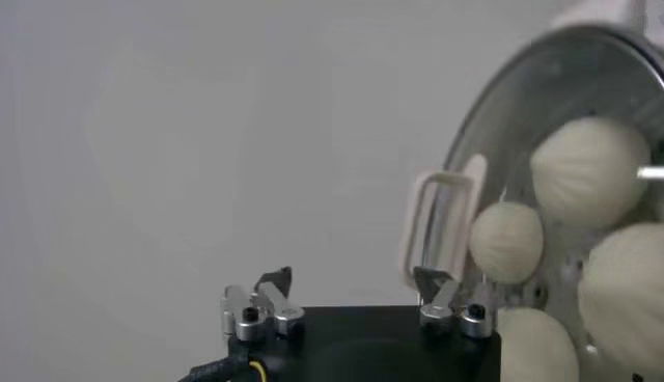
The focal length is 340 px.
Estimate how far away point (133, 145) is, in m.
0.53
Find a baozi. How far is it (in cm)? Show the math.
Pixel: (505, 243)
Edge pixels: (506, 202), (506, 282)
Size in the image = 282 - 202 = 80 px
True size ≈ 7.3 cm
Depth = focal length · true size / size in the image = 340 · 7.3 / 80 = 31.0 cm
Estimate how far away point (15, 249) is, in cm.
53.3
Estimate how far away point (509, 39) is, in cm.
53.5
